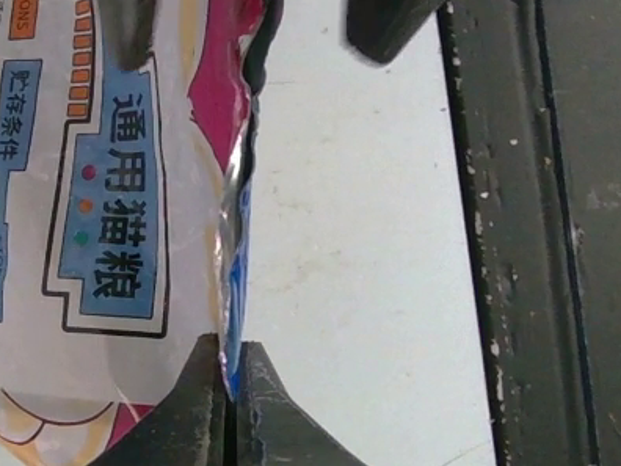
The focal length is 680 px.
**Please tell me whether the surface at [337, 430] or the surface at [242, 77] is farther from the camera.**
the surface at [337, 430]

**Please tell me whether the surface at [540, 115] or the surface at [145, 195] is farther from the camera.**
the surface at [540, 115]

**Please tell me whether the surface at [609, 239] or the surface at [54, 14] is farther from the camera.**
the surface at [609, 239]

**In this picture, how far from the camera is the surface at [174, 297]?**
15.0 cm

